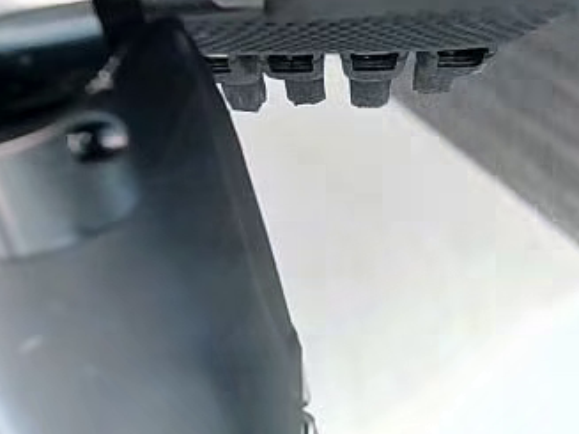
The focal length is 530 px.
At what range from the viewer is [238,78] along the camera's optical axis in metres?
0.122

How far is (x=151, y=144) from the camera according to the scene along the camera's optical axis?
0.051 meters

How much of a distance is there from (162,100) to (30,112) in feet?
0.036

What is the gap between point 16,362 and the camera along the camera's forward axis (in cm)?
5.2

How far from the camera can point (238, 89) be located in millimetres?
123

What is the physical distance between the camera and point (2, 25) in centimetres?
5.4

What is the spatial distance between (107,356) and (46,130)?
0.022 meters

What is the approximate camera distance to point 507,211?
25.45 inches

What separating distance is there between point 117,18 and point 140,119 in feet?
0.037

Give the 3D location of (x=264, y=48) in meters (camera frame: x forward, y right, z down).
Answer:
(0.087, -0.004, -0.027)

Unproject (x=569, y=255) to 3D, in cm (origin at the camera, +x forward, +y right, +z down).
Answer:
(64.0, 34.8, 5.0)

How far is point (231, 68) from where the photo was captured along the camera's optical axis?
0.114 metres

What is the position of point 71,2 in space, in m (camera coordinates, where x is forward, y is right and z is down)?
(0.053, -0.021, -0.021)

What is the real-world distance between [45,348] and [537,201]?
69.6 centimetres

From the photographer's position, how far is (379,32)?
7.9 centimetres

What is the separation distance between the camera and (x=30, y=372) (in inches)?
2.09
